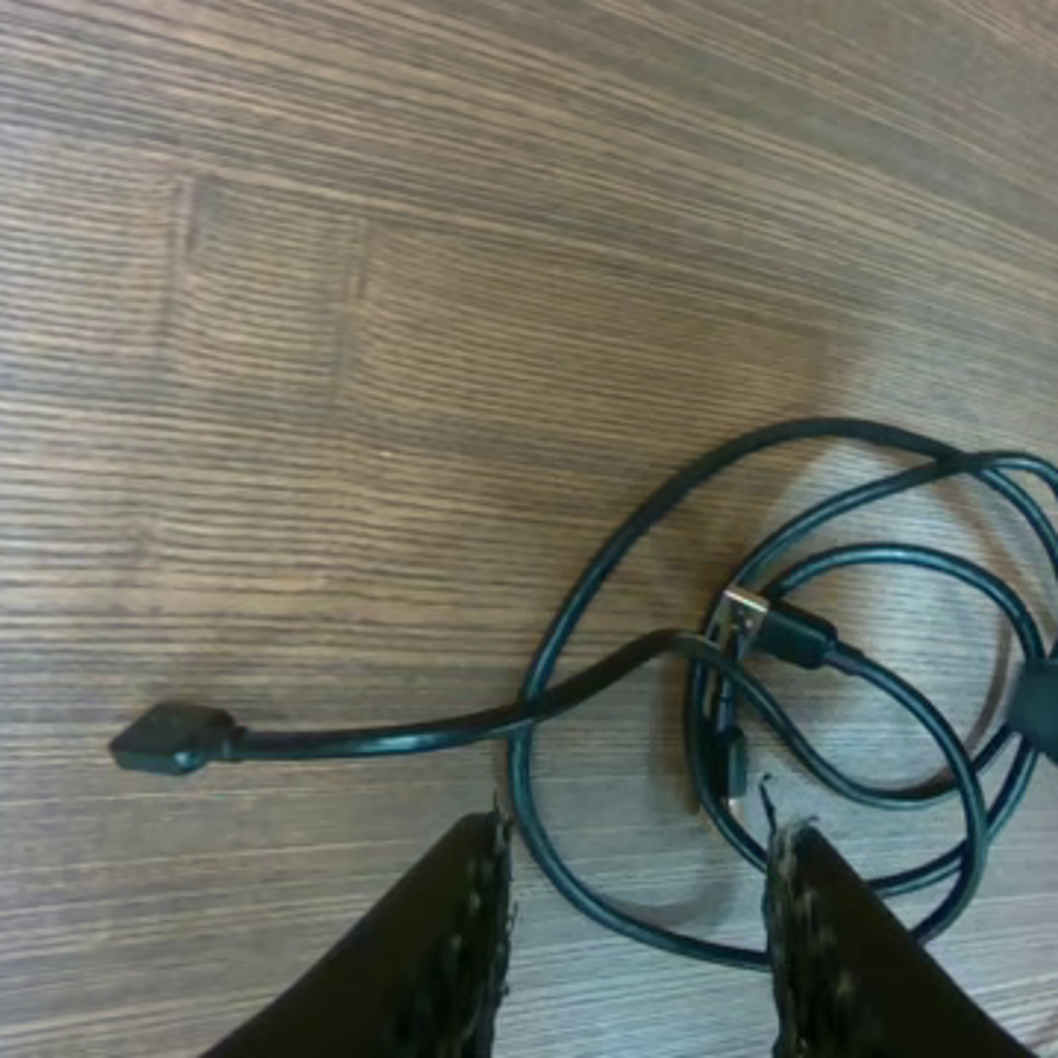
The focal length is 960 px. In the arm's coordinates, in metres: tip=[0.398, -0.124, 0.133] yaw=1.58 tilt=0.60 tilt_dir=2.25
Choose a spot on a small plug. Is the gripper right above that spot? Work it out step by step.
Small plug: at (174, 736)
Where the gripper would land: (349, 618)
Offset right in the picture ≈ -0.039 m
Offset up in the picture ≈ -0.020 m
Picture right, in the arm's axes = (cos(yaw), sin(yaw)) = (cos(1.58), sin(1.58)) = (-0.009, 1.000)
Picture up, in the arm's axes = (-sin(yaw), cos(yaw)) = (-1.000, -0.009)
Move = offset right * picture right + offset up * picture up = -0.039 * (-0.009, 1.000) + (-0.020) * (-1.000, -0.009) = (0.020, -0.039) m
Target = tip + move = (0.398, -0.124) + (0.020, -0.039) = (0.418, -0.163) m
Length of the move = sqrt(0.020^2 + (-0.039)^2) = 0.044 m
Lined up (within 0.02 m)? 0.044 >= 0.02, so no
